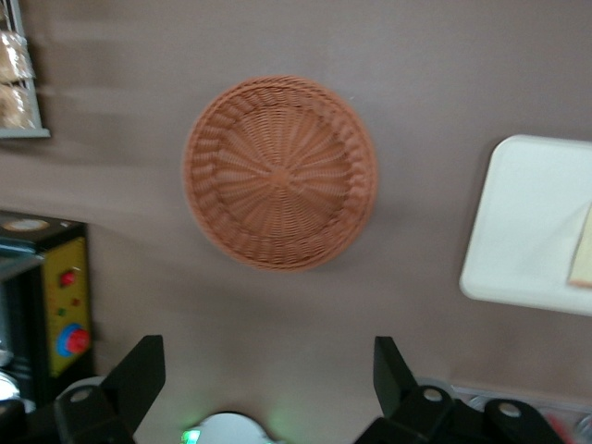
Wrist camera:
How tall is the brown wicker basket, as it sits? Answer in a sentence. I'd say 0.060 m.
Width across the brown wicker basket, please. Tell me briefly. The brown wicker basket: about 0.292 m.
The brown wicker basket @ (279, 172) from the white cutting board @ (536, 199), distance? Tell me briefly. Roughly 0.405 m in a straight line.
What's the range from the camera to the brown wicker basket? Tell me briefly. 0.578 m, roughly.
